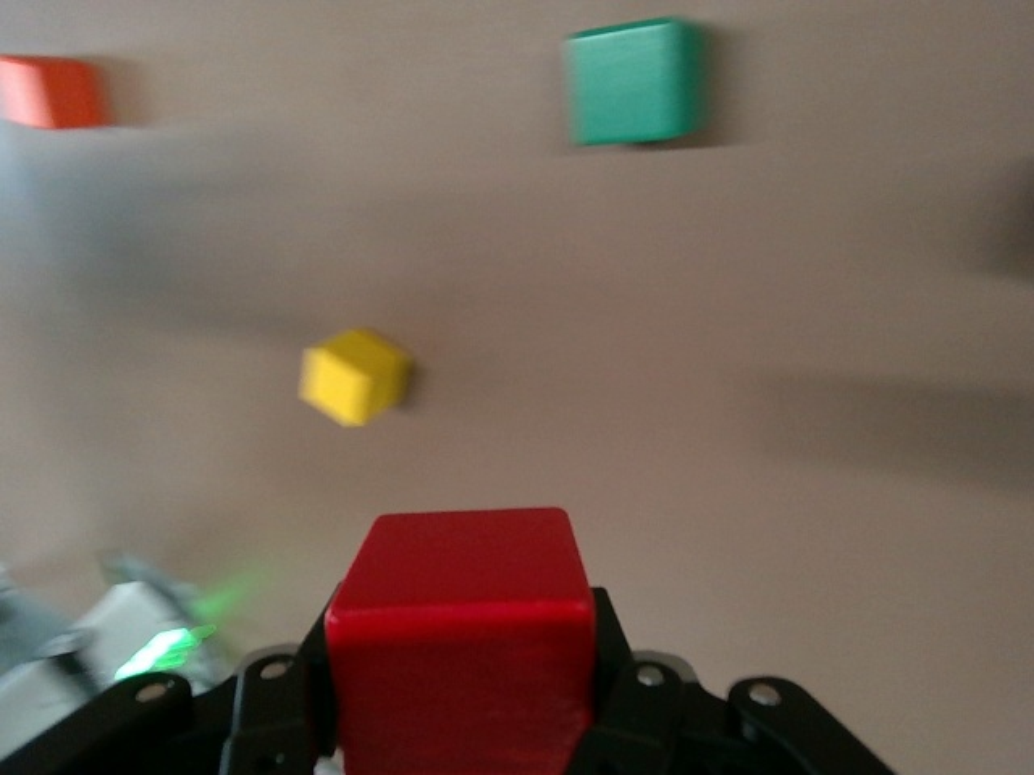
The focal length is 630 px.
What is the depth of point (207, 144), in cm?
48.7
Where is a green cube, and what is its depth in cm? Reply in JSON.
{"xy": [634, 73], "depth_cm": 27.8}
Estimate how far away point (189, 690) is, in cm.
11.0
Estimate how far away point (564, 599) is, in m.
0.120
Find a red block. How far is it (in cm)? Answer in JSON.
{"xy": [461, 622], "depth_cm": 11.7}
